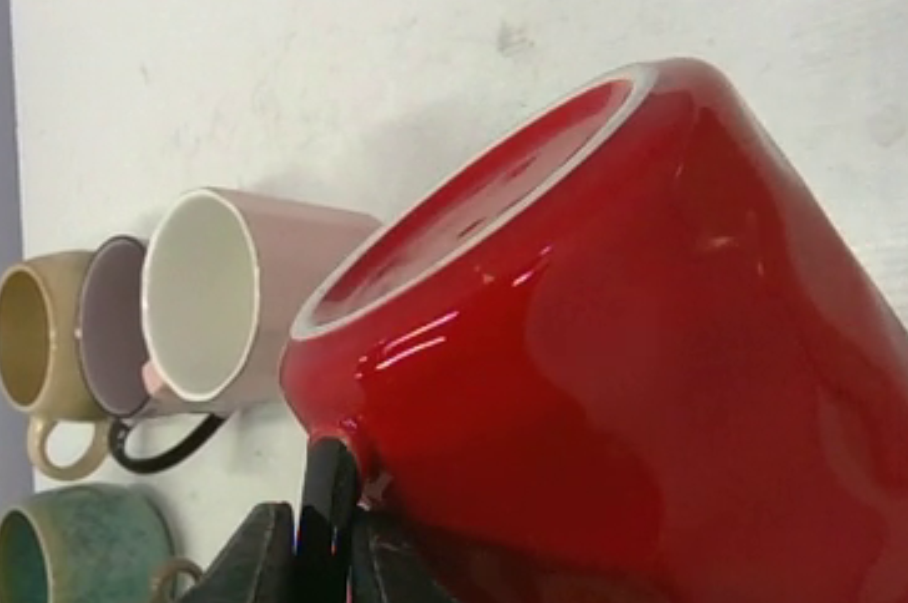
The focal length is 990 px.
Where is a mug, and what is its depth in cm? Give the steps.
Location: (672, 432)
Edge pixels: (497, 572), (876, 292)
Span in pixels = sqrt((876 - 497)^2 + (572 - 292)^2) = 471 px
Actual span ≈ 6.4 cm
Distance = focal length * actual span / span in pixels = 990 * 6.4 / 471 = 13.5 cm
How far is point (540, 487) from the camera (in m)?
0.126
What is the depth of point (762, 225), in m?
0.122
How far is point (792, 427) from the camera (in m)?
0.124
